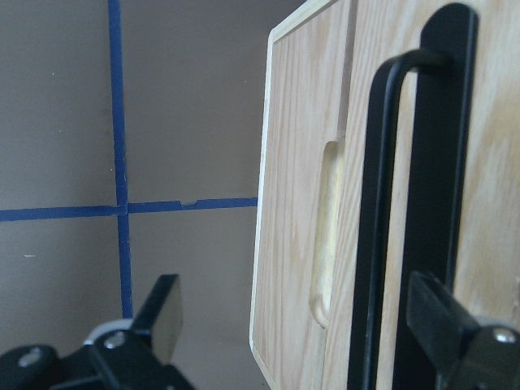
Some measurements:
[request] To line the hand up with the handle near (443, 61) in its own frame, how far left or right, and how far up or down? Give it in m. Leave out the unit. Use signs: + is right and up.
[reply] [0.060, 0.091]
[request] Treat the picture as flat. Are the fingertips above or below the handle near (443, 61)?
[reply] below
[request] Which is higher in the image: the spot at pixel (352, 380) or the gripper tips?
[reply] the gripper tips
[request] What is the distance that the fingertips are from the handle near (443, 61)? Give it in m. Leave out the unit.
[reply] 0.110
